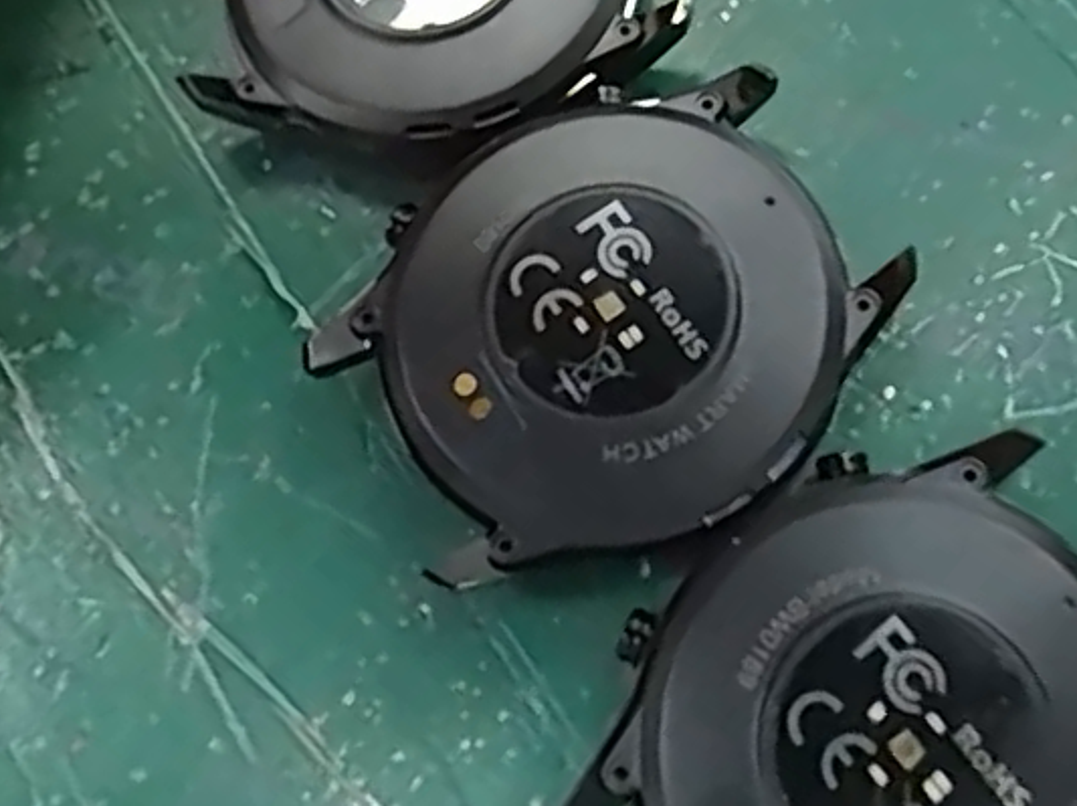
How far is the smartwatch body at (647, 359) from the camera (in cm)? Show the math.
Edges: (427, 571), (916, 278)
True span ≈ 5.6 cm
Apparent span = √((916 - 427)² + (571 - 278)²) = 570 px
Focal length ≈ 1140 px
Distance = focal length · true span / apparent span = 1140 · 5.6 / 570 = 11.2 cm
